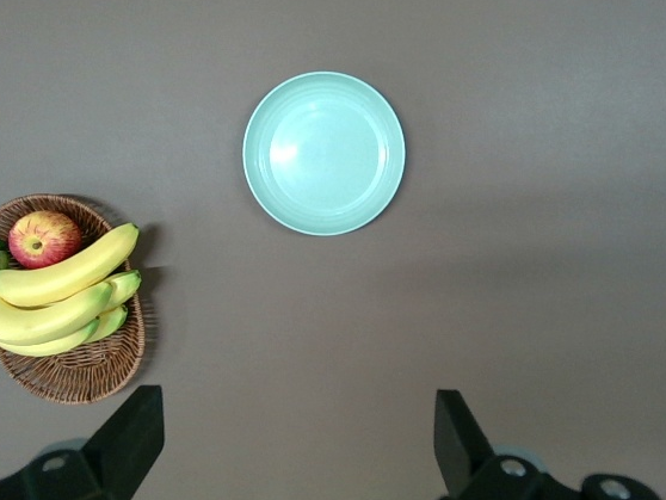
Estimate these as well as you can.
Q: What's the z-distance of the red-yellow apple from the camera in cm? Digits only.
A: 53.9
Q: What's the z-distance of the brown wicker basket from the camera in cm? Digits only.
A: 62.2
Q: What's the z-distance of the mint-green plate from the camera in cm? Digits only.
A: 58.4
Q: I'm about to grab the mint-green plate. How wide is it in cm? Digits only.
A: 19.8
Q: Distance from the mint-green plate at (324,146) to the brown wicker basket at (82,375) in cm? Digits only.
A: 44.6
